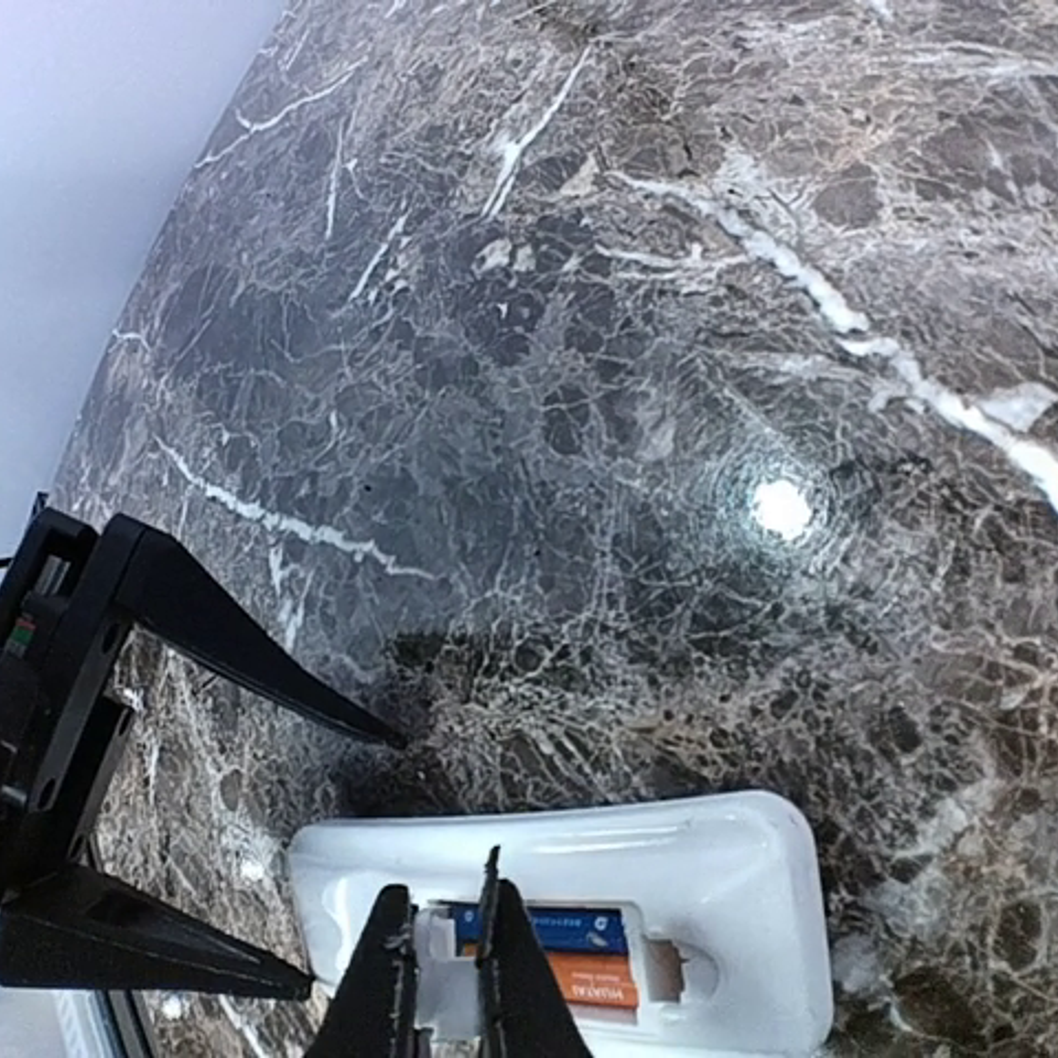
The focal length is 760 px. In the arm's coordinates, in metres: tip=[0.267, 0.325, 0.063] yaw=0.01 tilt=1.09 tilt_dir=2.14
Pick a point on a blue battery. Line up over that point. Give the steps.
Blue battery: at (565, 926)
Spot straight below the gripper: (582, 896)
Error right in the picture ~ -0.003 m
Error up in the picture ~ -0.005 m
Picture right, in the arm's axes = (cos(yaw), sin(yaw)) = (cos(0.01), sin(0.01)) = (1.000, 0.010)
Picture up, in the arm's axes = (-sin(yaw), cos(yaw)) = (-0.010, 1.000)
Move = error right * picture right + error up * picture up = -0.003 * (1.000, 0.010) + (-0.005) * (-0.010, 1.000) = (-0.003, -0.005) m
New position = tip + move = (0.267, 0.325) + (-0.003, -0.005) = (0.264, 0.320) m
Distance to move = sqrt((-0.003)**2 + (-0.005)**2) = 0.006 m
Lined up to begin with (within 0.02 m)? 0.006 < 0.02, so yes
